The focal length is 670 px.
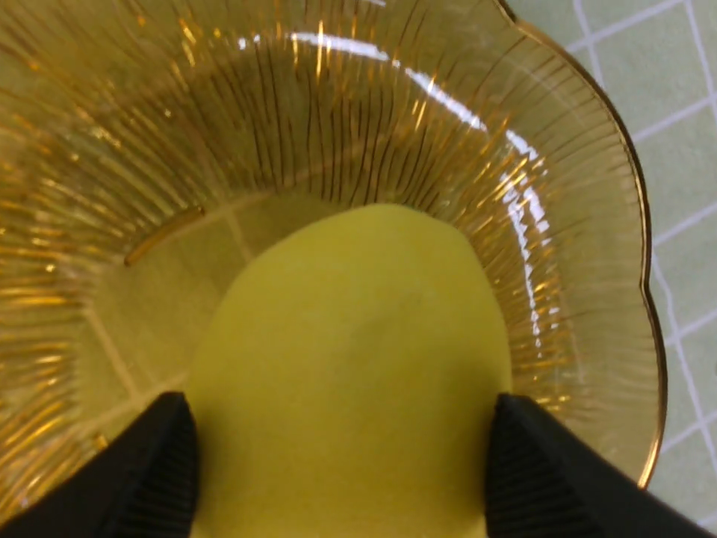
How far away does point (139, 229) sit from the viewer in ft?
0.62

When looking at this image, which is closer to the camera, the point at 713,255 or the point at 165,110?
the point at 165,110

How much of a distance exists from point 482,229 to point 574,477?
0.423 feet

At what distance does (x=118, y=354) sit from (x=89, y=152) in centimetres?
5.7

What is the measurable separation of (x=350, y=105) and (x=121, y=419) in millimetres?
114

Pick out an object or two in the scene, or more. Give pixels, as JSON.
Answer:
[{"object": "fruit", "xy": [349, 335]}]

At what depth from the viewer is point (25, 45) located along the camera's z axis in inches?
6.08

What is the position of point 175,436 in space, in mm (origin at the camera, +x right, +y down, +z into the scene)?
(-28, 25, 101)

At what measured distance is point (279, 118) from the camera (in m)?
0.20

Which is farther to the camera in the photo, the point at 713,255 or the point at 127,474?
the point at 713,255

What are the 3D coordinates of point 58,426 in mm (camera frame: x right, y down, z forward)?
(-85, 44, 188)

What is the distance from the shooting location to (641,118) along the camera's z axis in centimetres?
26.0

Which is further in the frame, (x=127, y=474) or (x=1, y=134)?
(x=1, y=134)

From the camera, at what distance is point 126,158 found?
184 millimetres

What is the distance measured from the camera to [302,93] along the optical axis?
19.5 centimetres

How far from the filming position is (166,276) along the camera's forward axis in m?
0.20

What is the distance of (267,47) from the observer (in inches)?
7.22

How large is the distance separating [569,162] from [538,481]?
0.424 feet
